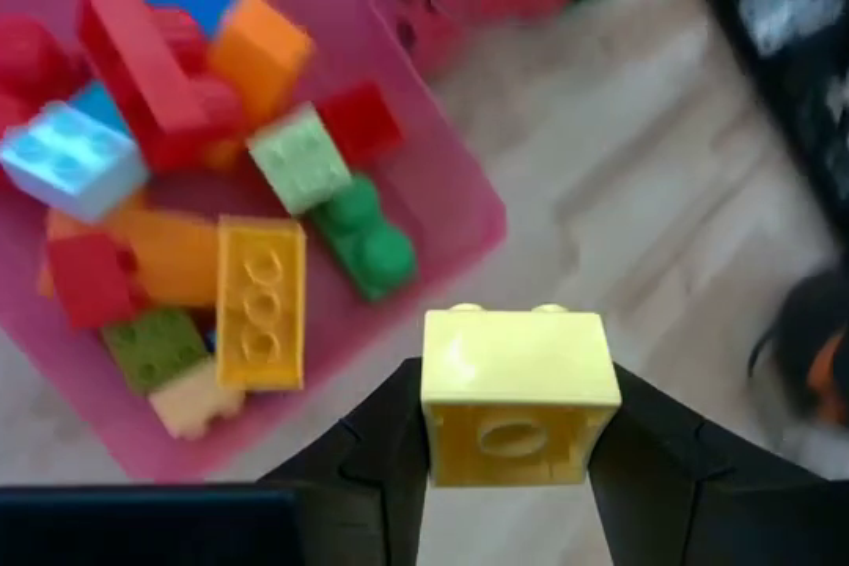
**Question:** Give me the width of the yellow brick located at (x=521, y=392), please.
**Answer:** approx. 3.2 centimetres

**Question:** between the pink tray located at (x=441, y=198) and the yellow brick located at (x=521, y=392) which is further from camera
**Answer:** the pink tray

